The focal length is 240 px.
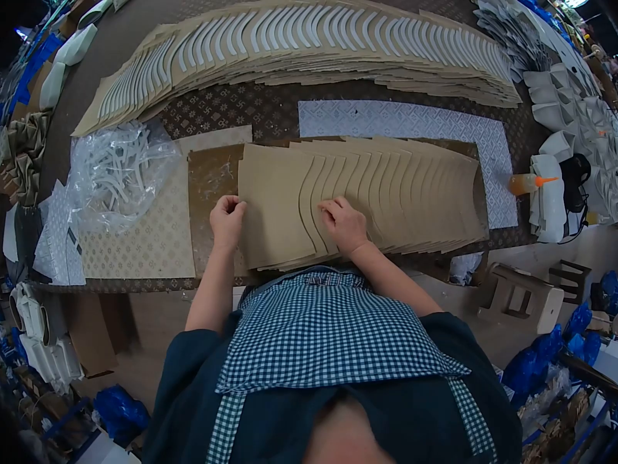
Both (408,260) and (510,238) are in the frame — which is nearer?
(510,238)

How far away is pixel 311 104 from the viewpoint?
1.771 feet

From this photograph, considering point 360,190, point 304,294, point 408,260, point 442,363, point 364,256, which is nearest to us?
point 442,363

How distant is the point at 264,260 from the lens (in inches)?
20.92

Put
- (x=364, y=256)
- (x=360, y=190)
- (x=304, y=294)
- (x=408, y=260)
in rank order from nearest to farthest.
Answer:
(x=304, y=294) → (x=364, y=256) → (x=360, y=190) → (x=408, y=260)

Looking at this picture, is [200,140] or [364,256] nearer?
[364,256]

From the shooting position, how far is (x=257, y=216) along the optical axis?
527mm

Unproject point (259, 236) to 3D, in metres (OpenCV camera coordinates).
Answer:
(-0.112, 0.009, 0.530)

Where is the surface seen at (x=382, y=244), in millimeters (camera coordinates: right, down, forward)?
(173, 30, 539)

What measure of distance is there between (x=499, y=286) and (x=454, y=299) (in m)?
0.357

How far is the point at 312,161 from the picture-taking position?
0.524 metres

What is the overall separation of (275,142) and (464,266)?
106.1 cm

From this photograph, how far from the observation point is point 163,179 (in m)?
0.540

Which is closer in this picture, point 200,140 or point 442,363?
point 442,363

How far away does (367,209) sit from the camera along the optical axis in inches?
21.01

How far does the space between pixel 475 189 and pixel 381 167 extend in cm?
30.6

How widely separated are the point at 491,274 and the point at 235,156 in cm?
166.3

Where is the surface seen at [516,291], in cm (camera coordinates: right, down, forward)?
(165.4, 48.6, 130.3)

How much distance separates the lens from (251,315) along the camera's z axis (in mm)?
297

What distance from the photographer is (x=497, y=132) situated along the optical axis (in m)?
0.549

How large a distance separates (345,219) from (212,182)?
33.4 centimetres

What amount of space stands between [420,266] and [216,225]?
1.144 meters

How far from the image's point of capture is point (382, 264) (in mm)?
427
